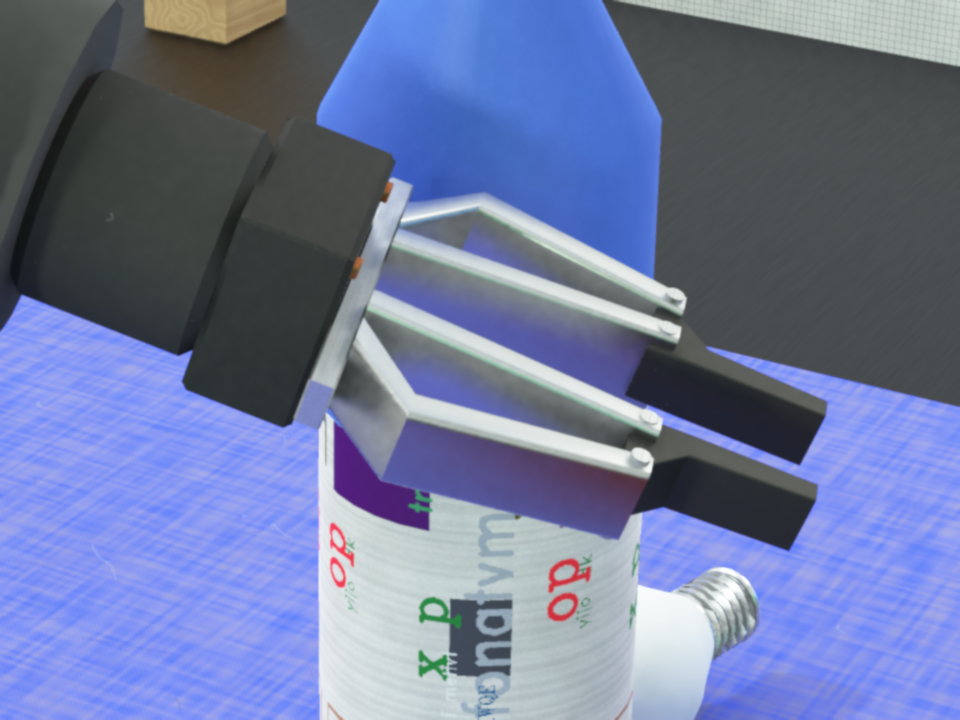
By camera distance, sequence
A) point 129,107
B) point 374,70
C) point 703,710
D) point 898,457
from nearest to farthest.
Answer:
point 129,107 < point 374,70 < point 703,710 < point 898,457

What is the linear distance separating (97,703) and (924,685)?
26.7cm

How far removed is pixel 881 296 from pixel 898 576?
1865mm

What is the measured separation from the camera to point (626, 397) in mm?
643

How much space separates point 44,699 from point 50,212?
0.33 metres

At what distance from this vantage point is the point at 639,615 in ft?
2.75

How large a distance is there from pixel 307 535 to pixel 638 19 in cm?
267.0

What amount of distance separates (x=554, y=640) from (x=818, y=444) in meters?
0.35

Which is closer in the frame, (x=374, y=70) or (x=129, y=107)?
(x=129, y=107)

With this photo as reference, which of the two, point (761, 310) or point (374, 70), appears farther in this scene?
point (761, 310)

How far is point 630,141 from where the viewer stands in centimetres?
68.9

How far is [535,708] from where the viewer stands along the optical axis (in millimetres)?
739

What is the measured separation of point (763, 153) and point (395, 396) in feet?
8.61

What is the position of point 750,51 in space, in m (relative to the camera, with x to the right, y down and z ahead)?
(0.339, -0.387, 3.492)

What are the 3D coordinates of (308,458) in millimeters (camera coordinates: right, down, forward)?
(-64, 37, 1043)

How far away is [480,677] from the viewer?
731 millimetres

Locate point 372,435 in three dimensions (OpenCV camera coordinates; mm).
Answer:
(-23, 16, 588)

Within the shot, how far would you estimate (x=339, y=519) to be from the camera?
73.5cm

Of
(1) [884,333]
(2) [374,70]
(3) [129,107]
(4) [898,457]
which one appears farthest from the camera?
(1) [884,333]

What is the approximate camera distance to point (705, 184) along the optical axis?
3.08 m

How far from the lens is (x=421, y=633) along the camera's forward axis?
0.73 meters

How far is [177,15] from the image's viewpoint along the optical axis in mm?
3488

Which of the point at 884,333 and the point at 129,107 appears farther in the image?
the point at 884,333
